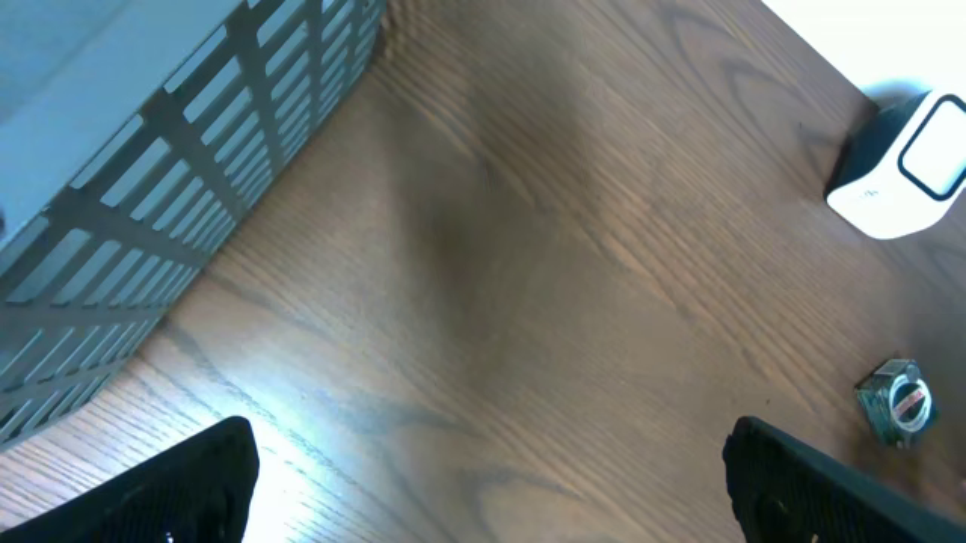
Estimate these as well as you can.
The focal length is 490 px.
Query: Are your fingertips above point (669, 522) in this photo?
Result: Yes
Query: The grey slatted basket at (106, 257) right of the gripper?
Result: No
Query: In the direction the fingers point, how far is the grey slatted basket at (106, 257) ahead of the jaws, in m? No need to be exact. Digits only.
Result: 0.10
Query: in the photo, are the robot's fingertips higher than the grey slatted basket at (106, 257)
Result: No
